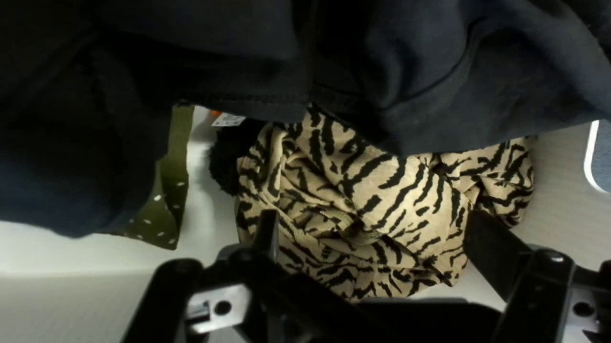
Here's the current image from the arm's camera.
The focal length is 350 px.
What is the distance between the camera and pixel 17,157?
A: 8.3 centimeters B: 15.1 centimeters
A
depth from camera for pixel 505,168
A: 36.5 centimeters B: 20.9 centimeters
B
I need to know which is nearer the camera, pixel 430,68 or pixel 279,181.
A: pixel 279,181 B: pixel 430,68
B
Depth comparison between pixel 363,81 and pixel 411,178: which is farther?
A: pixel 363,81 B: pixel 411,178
B
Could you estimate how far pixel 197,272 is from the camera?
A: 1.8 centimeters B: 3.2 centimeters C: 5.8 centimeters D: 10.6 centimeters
D
